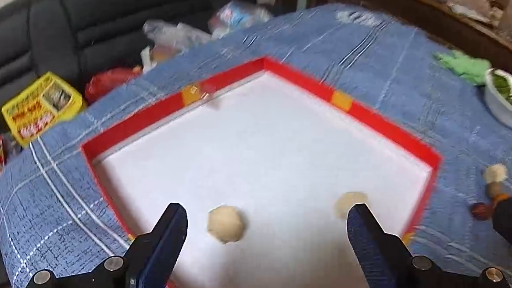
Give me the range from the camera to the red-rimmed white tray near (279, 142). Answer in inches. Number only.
10.9
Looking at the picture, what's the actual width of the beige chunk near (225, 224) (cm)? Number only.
2.8
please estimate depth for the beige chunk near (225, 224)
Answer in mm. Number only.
185
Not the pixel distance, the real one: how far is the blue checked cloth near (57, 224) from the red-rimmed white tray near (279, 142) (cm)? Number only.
23.1
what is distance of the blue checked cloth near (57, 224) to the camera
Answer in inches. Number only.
6.9
